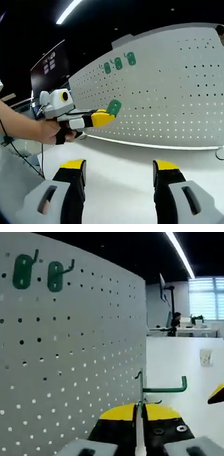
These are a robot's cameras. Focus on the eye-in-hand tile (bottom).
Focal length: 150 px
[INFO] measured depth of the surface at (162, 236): 245.9 cm
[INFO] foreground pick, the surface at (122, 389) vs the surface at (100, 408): the surface at (100, 408)
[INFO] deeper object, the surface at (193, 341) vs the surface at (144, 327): the surface at (193, 341)
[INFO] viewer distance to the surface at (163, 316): 501.4 cm
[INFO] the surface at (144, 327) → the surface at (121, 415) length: 36.0 cm
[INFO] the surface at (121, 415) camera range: 9.1 cm
